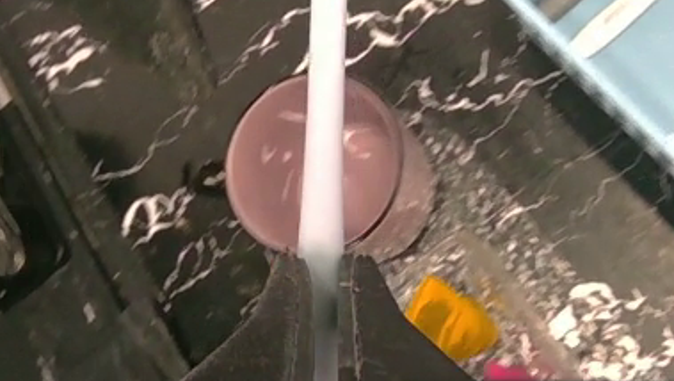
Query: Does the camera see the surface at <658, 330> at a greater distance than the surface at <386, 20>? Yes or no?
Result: no
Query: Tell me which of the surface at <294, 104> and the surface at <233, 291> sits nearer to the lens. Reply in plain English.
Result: The surface at <294, 104> is closest.
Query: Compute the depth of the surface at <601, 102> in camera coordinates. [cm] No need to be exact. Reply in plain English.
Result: 39cm or so.
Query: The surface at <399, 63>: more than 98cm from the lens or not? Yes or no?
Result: no
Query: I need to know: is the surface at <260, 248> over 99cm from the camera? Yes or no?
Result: no
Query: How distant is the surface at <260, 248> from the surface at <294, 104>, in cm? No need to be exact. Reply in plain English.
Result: The distance is about 11cm.
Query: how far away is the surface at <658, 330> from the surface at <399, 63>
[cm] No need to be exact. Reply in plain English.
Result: I get 20cm.
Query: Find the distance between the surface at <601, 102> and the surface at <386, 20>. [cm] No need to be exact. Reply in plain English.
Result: About 13cm, straight-line.
